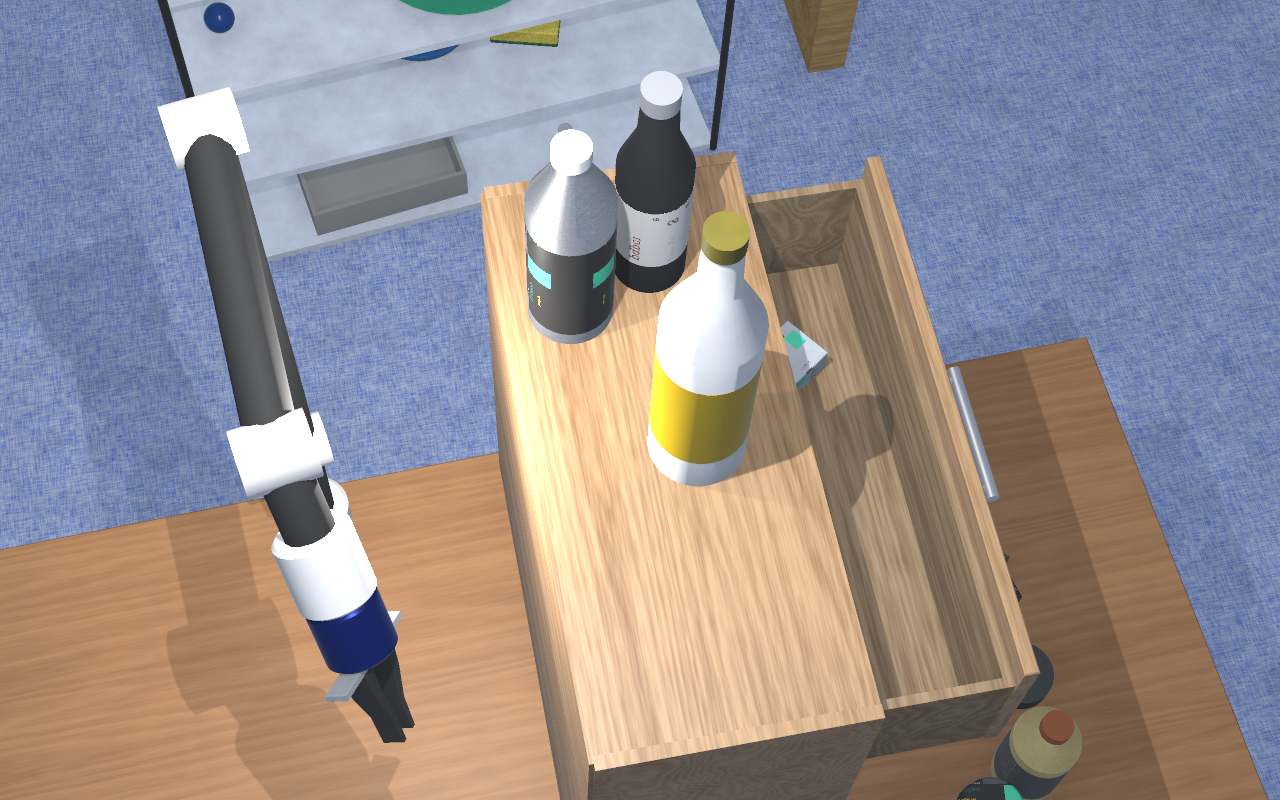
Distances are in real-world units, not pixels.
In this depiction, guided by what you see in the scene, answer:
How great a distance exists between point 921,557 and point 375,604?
0.470 meters

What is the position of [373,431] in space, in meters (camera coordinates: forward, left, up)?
(2.880, 0.408, -0.048)

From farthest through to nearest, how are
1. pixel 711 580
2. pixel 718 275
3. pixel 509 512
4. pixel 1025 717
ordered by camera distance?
pixel 509 512, pixel 1025 717, pixel 711 580, pixel 718 275

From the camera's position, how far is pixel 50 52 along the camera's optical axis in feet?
10.456

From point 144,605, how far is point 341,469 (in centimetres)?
93.0

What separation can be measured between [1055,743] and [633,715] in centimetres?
56.5

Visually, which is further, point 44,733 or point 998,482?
point 998,482

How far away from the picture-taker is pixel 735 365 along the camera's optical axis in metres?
1.273

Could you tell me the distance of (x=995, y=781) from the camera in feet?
5.802

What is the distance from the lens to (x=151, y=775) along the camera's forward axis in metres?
1.845

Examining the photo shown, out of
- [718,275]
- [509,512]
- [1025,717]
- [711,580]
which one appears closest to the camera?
[718,275]

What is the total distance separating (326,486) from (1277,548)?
5.246 ft

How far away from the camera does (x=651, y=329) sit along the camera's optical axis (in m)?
1.500

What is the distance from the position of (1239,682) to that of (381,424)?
4.366 ft

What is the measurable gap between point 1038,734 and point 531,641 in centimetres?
51.4

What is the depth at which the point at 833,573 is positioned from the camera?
4.620 ft

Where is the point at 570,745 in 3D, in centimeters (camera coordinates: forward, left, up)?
(152.4, 5.6, -28.0)

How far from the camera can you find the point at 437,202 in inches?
120.44

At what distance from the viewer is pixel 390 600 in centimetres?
193.8

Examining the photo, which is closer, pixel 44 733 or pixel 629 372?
pixel 629 372

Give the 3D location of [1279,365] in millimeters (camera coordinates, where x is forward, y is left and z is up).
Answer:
(2991, -1016, 55)

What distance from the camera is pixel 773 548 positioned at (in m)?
1.416

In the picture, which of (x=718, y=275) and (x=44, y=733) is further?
(x=44, y=733)
